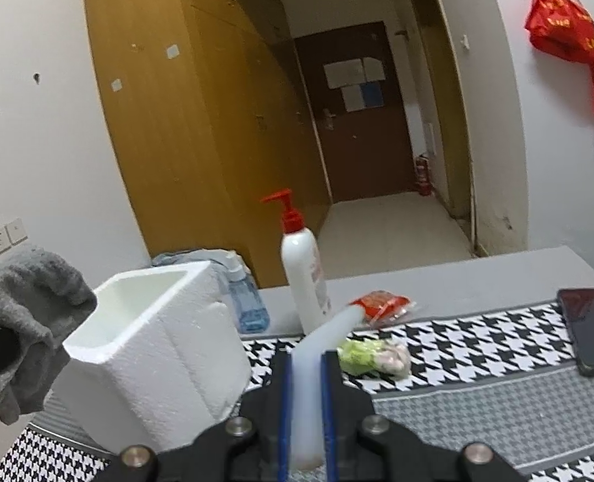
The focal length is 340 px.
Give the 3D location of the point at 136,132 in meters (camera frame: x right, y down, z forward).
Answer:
(-0.791, -0.550, 1.475)

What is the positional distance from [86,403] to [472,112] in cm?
202.8

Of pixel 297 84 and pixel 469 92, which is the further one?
pixel 297 84

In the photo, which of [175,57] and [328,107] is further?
[328,107]

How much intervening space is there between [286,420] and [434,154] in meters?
3.402

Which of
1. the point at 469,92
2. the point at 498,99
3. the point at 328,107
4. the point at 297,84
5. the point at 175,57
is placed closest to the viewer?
the point at 498,99

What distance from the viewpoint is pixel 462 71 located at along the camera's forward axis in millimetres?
1596

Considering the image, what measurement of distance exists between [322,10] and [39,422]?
4.139 meters

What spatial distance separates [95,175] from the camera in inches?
55.07

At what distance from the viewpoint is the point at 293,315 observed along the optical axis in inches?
20.33

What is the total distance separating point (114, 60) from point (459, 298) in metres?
1.780

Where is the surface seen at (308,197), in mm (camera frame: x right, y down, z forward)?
(98, -389, 2964)

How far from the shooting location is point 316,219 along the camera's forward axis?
124.00 inches

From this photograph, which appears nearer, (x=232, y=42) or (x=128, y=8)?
(x=128, y=8)

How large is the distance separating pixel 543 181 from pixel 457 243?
4.127 ft

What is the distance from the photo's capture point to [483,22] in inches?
42.02

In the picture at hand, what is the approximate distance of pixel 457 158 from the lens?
2513 millimetres

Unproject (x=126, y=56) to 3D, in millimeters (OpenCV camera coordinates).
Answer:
(-833, -931, 1328)

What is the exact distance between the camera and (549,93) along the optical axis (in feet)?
3.071

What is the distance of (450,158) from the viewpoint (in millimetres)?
2545

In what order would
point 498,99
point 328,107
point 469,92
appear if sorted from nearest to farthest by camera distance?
point 498,99
point 469,92
point 328,107

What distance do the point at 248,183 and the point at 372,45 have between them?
265.9 cm

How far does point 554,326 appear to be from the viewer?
12.62 inches
